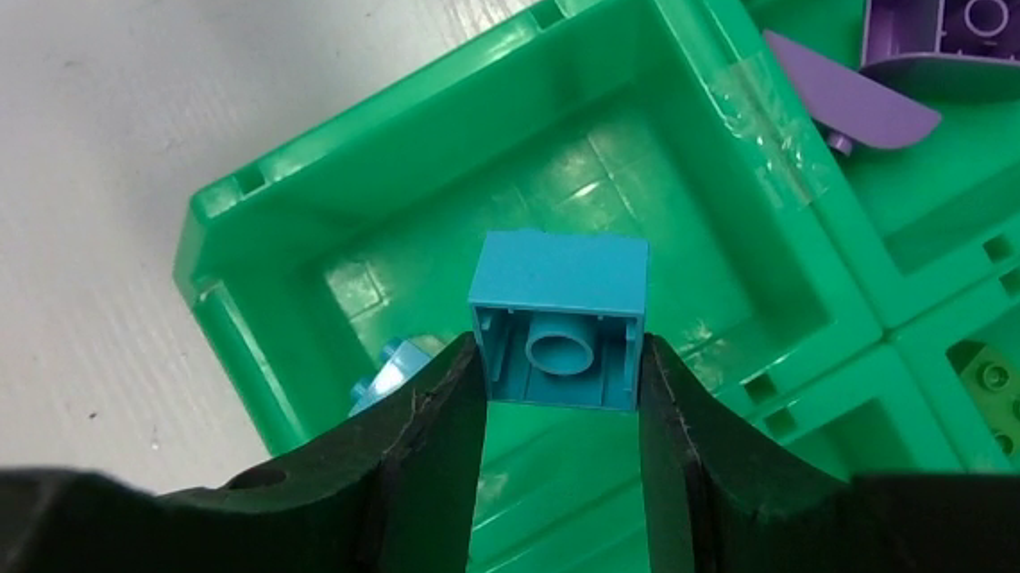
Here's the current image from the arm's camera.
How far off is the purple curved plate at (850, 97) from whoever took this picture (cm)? approximately 22.4 cm
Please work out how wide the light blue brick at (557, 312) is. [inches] approximately 1.2 in
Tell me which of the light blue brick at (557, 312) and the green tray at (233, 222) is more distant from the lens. the green tray
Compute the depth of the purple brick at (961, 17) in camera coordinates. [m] approximately 0.218 m
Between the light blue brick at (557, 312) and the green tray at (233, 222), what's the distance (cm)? approximately 11.3 cm
